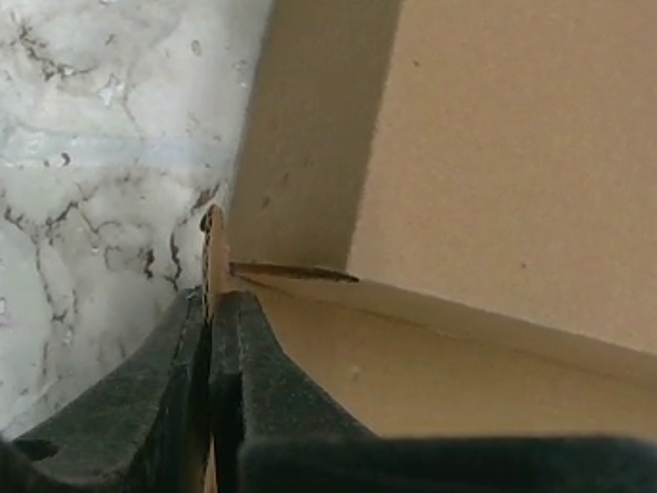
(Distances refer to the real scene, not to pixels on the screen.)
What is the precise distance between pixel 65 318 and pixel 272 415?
97 mm

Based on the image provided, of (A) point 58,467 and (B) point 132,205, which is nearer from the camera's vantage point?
(A) point 58,467

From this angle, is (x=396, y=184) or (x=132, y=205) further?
(x=132, y=205)

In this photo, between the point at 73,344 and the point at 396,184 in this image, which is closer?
the point at 396,184

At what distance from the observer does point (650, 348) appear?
16.5cm

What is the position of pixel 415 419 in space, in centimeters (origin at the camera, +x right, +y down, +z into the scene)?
(2.1, 4.2, 19.0)

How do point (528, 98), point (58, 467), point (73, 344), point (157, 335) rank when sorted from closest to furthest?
point (58, 467) < point (157, 335) < point (528, 98) < point (73, 344)

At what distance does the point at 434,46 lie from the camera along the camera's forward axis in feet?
0.453

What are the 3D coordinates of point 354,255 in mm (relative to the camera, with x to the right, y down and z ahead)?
(4, 1, 131)

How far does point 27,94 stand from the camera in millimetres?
162

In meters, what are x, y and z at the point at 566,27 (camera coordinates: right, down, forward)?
(0.047, -0.043, 0.152)

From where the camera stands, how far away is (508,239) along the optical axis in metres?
0.147

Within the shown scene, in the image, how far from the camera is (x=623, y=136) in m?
0.160

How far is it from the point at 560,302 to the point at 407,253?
0.121 feet

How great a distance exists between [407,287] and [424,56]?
0.137 feet

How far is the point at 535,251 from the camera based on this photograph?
15.0cm

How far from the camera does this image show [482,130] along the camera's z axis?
0.469 feet

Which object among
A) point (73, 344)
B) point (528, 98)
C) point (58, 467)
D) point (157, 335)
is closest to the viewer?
point (58, 467)

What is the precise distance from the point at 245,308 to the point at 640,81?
97 millimetres

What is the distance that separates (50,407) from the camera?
0.166 m

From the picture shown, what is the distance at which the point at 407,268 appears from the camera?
0.449ft

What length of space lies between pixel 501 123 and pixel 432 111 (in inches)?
0.61

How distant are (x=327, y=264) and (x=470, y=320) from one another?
4.0 centimetres
